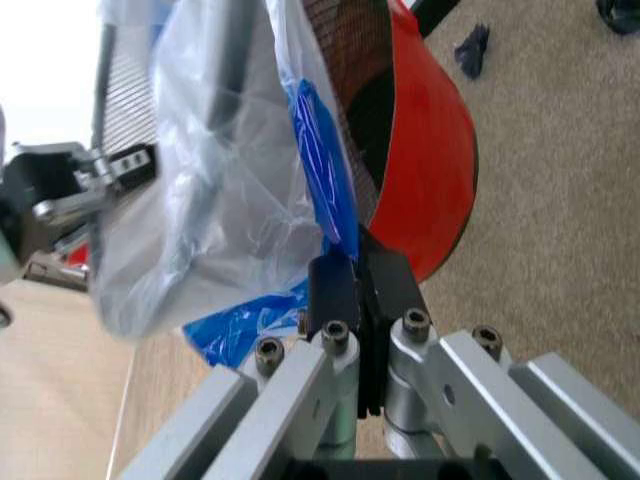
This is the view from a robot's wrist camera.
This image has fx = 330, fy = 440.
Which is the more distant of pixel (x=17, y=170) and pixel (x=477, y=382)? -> pixel (x=17, y=170)
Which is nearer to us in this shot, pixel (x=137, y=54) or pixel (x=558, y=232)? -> pixel (x=137, y=54)
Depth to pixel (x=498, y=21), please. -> 42.5 centimetres
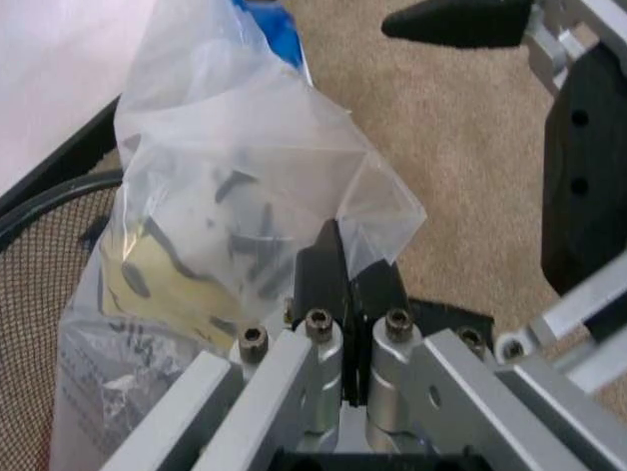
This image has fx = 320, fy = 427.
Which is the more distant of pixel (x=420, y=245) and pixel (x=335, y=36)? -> pixel (x=335, y=36)
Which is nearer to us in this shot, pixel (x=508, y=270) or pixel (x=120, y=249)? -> pixel (x=120, y=249)
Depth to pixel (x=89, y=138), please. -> 45.5 centimetres
